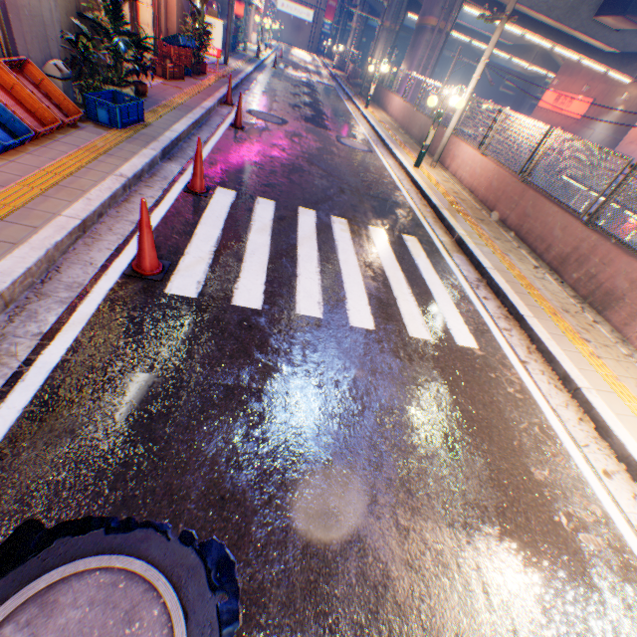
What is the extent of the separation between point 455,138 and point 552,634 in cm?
1323

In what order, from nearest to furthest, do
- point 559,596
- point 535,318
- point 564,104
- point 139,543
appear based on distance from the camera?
point 139,543
point 559,596
point 535,318
point 564,104

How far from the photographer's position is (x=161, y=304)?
3371 millimetres

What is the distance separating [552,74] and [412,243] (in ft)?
144

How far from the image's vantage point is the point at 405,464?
9.18 feet

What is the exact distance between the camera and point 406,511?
98.4 inches

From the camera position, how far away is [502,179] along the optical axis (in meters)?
8.84

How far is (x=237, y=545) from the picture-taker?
6.69 feet

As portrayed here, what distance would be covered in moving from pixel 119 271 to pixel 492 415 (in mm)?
4443

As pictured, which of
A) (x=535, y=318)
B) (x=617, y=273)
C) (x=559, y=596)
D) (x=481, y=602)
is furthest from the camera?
(x=617, y=273)

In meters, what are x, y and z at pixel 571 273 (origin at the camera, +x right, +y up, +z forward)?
(5.12, 0.91, 6.43)

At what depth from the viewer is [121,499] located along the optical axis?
2049 mm

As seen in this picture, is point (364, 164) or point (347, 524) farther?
point (364, 164)

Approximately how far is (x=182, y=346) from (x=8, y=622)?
1.93m

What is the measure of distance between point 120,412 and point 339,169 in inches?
329

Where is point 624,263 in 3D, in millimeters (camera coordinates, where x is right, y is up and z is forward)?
(5326, 961, 5543)

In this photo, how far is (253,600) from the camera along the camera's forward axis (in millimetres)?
1870

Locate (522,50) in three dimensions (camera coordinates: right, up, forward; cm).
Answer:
(2093, 2758, 3275)

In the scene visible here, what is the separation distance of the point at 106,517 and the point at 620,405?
5.48m

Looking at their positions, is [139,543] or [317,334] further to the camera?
[317,334]

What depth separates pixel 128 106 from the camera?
19.7ft

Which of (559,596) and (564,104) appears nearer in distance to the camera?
(559,596)

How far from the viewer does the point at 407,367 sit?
12.2 ft
